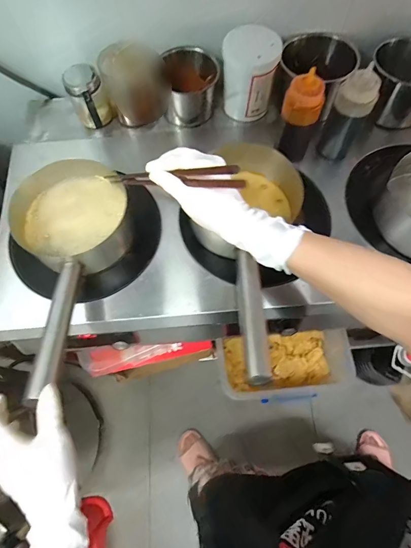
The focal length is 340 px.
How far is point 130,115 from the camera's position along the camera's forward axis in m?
0.754

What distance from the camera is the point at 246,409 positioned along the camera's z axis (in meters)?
1.217

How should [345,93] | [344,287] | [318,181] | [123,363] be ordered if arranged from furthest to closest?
[123,363], [318,181], [345,93], [344,287]

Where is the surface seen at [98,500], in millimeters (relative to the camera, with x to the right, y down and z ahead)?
(-355, 750, 1122)

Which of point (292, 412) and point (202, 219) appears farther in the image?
point (292, 412)

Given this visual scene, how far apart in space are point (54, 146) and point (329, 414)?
1256mm

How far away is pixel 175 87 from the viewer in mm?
709

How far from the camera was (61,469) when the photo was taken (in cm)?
34.4

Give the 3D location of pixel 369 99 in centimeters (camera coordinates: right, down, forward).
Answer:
(27.1, -29.0, 56.2)

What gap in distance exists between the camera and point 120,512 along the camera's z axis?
3.725 feet

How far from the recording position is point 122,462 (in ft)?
3.900

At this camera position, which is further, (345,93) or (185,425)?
(185,425)

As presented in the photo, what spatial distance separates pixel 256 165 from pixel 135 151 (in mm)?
316

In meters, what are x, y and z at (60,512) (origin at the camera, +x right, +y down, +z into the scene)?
(-0.141, 0.231, 0.329)

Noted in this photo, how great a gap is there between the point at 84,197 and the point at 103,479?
1.000 meters

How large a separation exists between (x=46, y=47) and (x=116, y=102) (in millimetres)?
184

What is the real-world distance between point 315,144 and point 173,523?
1.234 metres

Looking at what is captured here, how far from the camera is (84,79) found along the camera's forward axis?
67.6 centimetres

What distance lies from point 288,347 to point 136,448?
697mm

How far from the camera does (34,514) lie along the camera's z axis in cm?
33.3

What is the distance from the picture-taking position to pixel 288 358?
2.917ft

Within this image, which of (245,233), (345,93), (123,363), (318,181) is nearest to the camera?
(245,233)
